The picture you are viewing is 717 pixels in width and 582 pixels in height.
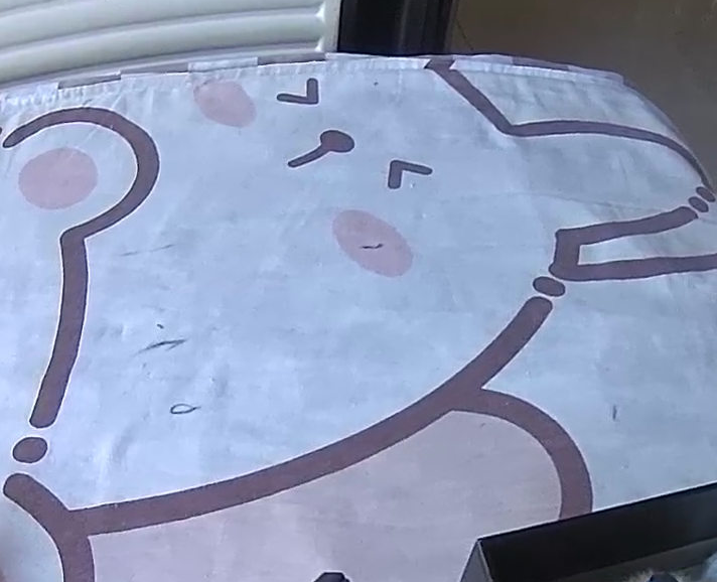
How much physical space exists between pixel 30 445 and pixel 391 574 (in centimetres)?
14.9

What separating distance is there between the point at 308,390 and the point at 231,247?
8.9 cm

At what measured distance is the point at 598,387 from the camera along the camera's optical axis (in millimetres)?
295

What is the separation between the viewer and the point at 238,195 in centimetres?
37.1

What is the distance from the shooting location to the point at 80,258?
34.2 cm

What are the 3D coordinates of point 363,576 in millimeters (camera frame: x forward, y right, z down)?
(239, 0, 95)

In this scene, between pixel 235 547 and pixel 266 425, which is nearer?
pixel 235 547

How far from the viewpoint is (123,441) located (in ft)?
0.900

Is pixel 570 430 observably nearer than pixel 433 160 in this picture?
Yes

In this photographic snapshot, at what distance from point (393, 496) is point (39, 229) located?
225 millimetres

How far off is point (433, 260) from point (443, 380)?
0.225 feet

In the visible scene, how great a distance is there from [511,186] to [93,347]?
0.219 meters

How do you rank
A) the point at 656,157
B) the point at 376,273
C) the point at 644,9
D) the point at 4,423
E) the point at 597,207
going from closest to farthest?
the point at 4,423, the point at 376,273, the point at 597,207, the point at 656,157, the point at 644,9

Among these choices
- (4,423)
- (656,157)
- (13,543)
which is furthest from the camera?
(656,157)

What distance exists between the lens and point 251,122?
0.408 meters

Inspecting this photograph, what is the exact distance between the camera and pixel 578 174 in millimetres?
396

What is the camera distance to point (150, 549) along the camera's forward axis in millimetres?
245

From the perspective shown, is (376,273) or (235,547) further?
(376,273)

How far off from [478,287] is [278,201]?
108 millimetres

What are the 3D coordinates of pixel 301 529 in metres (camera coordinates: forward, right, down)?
(0.251, -0.021, 0.081)

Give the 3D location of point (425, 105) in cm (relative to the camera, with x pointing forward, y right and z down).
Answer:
(42.5, 3.6, -10.8)

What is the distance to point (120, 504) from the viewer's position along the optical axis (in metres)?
0.257

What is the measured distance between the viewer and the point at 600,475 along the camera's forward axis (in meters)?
0.267
